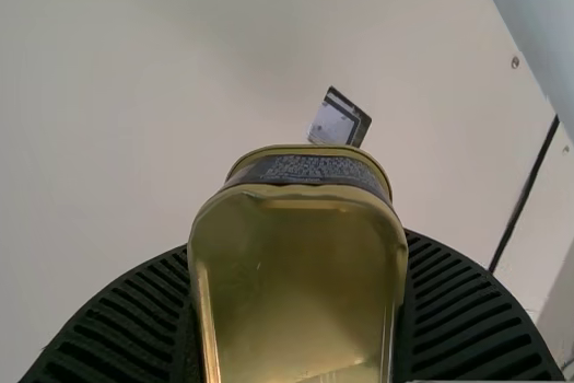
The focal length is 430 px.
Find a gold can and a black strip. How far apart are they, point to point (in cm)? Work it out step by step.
Gold can: at (269, 288), depth ~ 10.0 cm
Black strip: at (507, 233), depth ~ 68.2 cm
Difference across the image ~ 29.0 cm
Depth difference = 68.2 - 10.0 = 58.2 cm
Straight-line distance = sqrt(difference across the image**2 + depth difference**2) = sqrt(29.0**2 + 58.2**2) = 65.0 cm
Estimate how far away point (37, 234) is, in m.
0.26
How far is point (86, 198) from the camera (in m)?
0.27
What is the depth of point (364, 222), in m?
0.10
